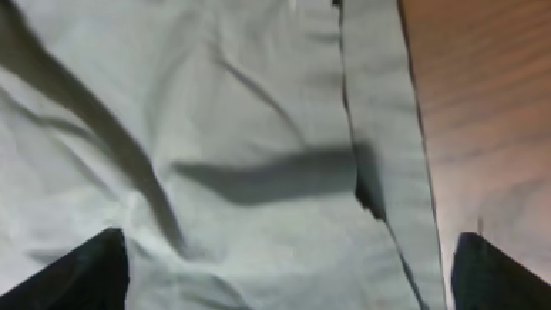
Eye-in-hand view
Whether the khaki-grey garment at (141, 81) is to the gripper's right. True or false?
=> False
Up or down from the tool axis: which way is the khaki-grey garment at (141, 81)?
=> Down
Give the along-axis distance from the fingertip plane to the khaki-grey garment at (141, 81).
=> 0.154 meters
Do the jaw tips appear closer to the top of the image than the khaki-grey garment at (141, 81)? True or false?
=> False
